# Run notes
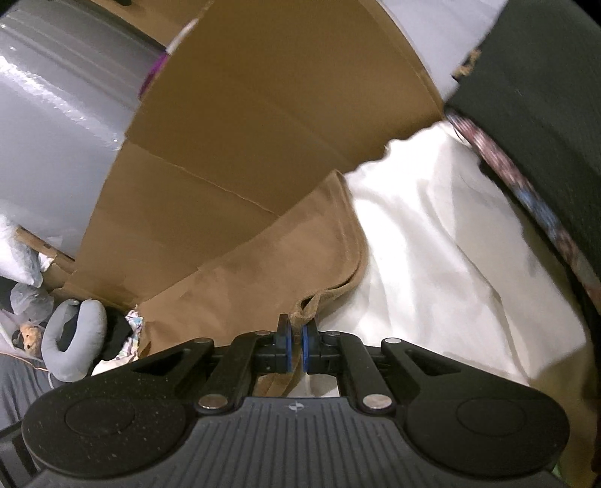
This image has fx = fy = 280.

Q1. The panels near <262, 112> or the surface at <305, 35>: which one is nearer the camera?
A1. The surface at <305, 35>.

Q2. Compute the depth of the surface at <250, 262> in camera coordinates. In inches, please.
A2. Roughly 12.8 in.

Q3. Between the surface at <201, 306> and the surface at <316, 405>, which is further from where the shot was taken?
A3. The surface at <201, 306>.

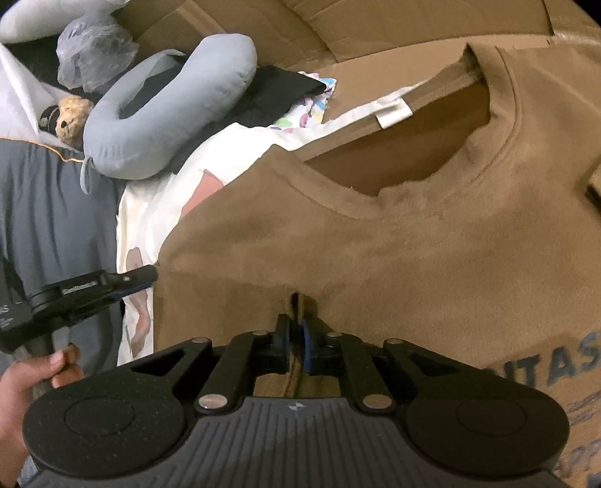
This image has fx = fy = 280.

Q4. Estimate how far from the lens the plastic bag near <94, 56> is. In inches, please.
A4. Roughly 11.3 in.

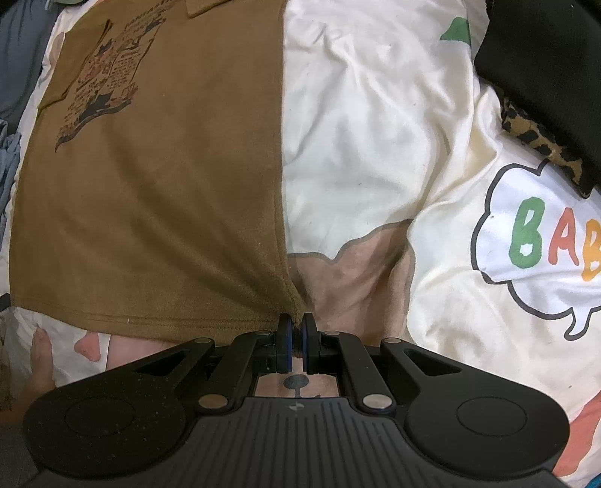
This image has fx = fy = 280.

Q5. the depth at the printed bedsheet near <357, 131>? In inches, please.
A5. Roughly 6.9 in.

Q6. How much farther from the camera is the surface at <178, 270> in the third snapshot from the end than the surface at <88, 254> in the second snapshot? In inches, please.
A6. 6.5 in.

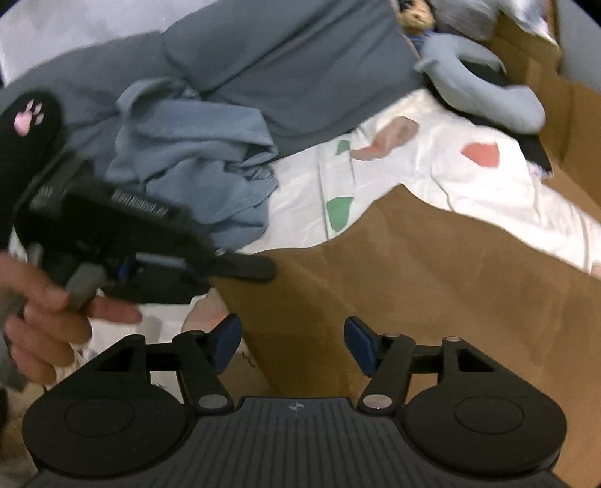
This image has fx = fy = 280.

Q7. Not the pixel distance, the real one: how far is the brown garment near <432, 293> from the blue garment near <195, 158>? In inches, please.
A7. Roughly 15.7 in.

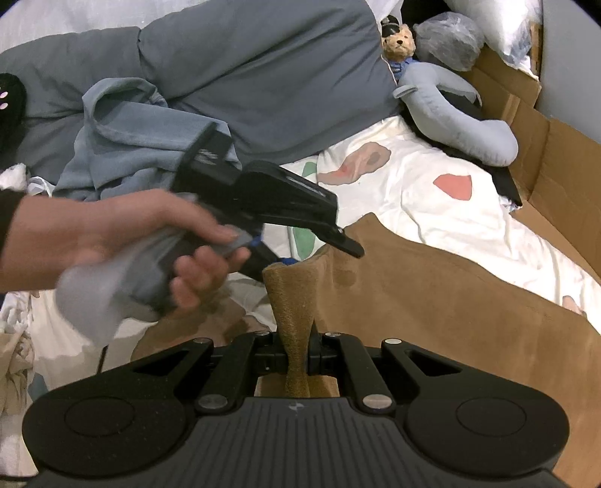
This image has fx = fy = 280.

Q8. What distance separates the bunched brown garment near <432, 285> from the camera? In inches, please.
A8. Roughly 12.0 in.

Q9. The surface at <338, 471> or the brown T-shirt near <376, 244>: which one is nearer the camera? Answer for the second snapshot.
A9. The surface at <338, 471>.

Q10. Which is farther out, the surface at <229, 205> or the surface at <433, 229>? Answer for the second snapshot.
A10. The surface at <229, 205>.

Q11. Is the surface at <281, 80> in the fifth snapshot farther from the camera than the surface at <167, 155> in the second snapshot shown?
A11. Yep.

